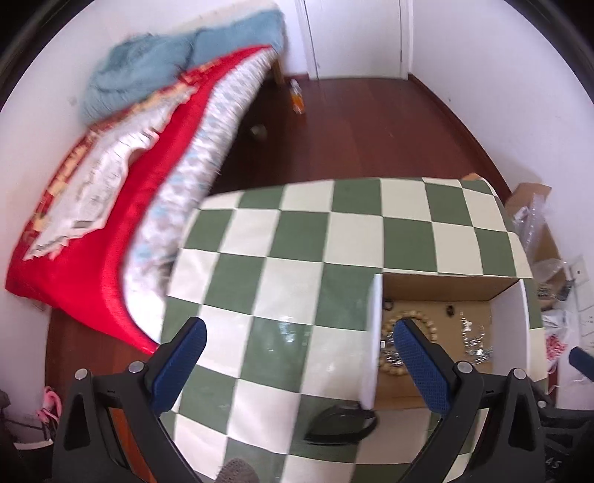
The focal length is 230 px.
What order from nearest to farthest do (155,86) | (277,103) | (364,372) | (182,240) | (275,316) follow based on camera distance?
(364,372)
(275,316)
(182,240)
(155,86)
(277,103)

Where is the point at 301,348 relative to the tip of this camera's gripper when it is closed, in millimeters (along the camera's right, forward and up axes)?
(3, 112, -74)

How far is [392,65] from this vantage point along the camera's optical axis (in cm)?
144.2

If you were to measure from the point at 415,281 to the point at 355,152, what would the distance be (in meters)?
1.00

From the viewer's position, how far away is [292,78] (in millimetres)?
1682

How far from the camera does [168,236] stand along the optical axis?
0.37 m

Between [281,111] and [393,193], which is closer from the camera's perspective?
[393,193]

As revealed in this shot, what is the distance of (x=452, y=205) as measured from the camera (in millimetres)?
299

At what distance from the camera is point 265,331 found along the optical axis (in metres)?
0.26

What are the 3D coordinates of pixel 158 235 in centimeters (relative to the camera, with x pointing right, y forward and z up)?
(-25.2, 35.4, 2.9)

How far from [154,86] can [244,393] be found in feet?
5.76

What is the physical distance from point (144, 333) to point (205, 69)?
146.8cm

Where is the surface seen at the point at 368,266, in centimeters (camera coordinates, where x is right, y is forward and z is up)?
(8.7, 27.7, -1.9)

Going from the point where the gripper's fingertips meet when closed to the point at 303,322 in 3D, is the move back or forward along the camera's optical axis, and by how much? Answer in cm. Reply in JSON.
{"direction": "forward", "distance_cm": 12.7}

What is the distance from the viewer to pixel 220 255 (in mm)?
320

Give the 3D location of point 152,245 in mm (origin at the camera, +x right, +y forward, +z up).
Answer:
(-257, 340, 12)

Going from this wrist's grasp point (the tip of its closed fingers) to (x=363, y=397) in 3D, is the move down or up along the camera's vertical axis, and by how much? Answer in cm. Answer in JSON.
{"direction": "down", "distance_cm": 9.2}

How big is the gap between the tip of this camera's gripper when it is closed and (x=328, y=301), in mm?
141

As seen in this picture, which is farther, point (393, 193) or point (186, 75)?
point (186, 75)

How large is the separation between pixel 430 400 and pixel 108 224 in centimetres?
50.5

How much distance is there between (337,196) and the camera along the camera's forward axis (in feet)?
1.11

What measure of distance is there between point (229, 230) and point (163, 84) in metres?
1.51

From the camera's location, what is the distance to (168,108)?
57.4 cm

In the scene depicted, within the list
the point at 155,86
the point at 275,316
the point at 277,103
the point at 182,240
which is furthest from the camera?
the point at 277,103

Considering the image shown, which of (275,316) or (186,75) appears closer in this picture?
(275,316)

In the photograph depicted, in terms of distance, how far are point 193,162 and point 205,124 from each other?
17.8cm

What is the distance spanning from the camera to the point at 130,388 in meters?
0.05
